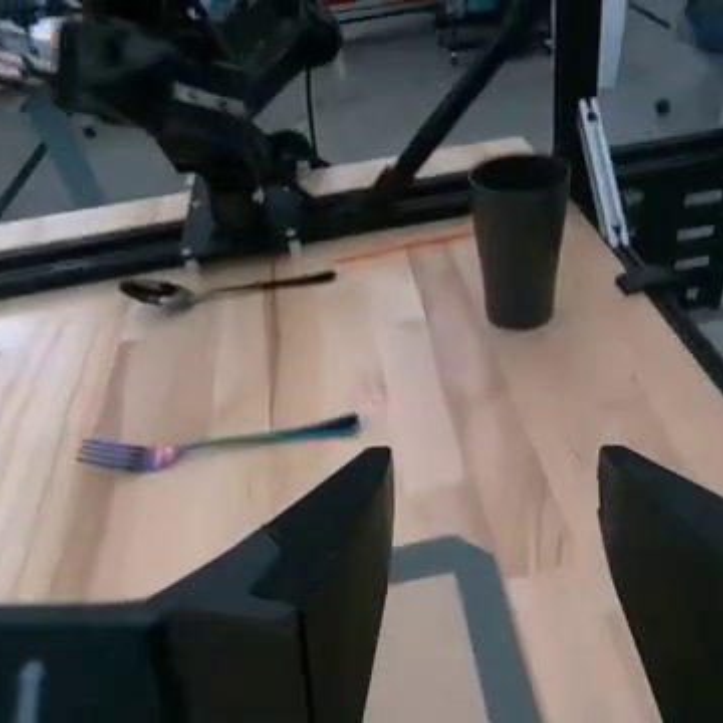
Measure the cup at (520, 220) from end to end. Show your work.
Real size ≈ 13.9 cm
Opposite edges: (520, 155), (520, 328)
Size in the image = 328 - 155 = 173 px
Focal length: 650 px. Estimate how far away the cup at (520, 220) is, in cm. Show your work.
Distance from the camera = focal length * real size / size in the image = 650 * 13.9 / 173 = 52.2 cm
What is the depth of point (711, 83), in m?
2.97
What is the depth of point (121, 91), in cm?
42.8
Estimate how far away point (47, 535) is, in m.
0.43
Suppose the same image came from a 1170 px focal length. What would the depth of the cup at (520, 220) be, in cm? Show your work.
Distance from the camera = focal length * real size / size in the image = 1170 * 13.9 / 173 = 94.0 cm
